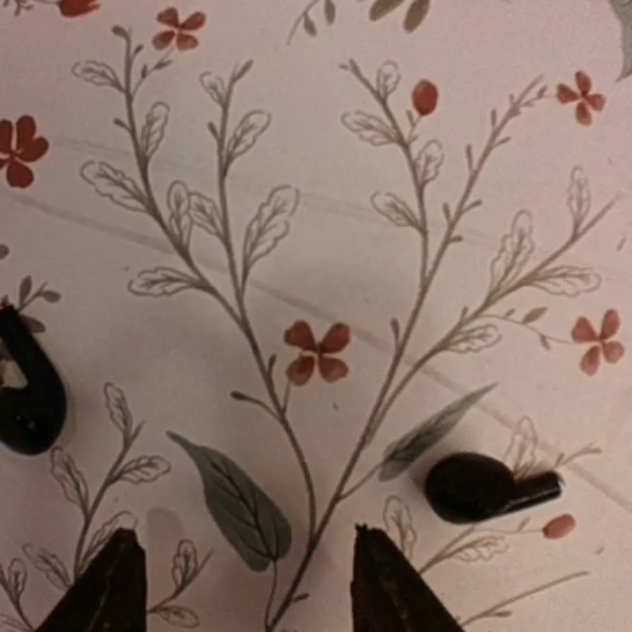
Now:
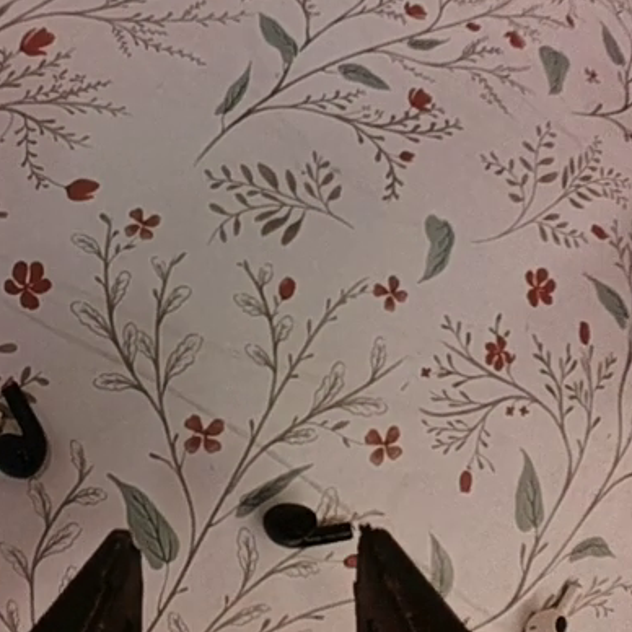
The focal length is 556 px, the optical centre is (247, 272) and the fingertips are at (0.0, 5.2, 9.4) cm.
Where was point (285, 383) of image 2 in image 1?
[443, 252]
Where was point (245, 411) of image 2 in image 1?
[382, 305]
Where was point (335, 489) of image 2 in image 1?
[530, 420]
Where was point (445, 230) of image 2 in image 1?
out of view
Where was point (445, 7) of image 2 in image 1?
out of view
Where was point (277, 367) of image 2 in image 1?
[428, 226]
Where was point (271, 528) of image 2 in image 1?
[434, 493]
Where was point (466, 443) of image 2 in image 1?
out of view
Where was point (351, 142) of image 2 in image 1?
out of view
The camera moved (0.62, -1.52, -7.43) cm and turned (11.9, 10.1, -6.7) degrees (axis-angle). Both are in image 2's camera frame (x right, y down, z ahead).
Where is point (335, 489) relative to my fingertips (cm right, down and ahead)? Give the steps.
Same point in image 1: (530, 420)
Lens distortion: large, but it has little effect on this depth
Without the rotation = (530, 420) rotated by (-11.9, -10.1, 6.7) degrees = (408, 565)
Shift in y = 565 − 489 = 76 px
Pixels from centre = 565 − 272 = 293 px
Depth = (focal length × move down − pixels from centre × move ahead) ÷ shift = (556 × (-1.52) − 293 × (-7.43)) ÷ 76 = (-845.12 − (-2176.99)) ÷ 76 = 1331.87 ÷ 76 = 17.5 cm
Right of the camera ≈ 2.9 cm
Down from the camera ≈ 7.3 cm
Offset = (right, down, depth) − fingertips = (2.9, 7.3, 17.5) − (0.0, 5.2, 9.4) = (2.9, 2.1, 8.1) cm
Between the fingers? no
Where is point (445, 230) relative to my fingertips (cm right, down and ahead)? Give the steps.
Same point in image 1: out of view, so can't triangulate
Estimated depth ≈ 20.8 cm
Right of the camera ≈ 7.7 cm
Down from the camera ≈ -1.6 cm
Offset = (right, down, depth) − fingertips = (7.7, -1.6, 20.8) − (0.0, 5.2, 9.4) = (7.7, -6.8, 11.4) cm
Between the fingers? no
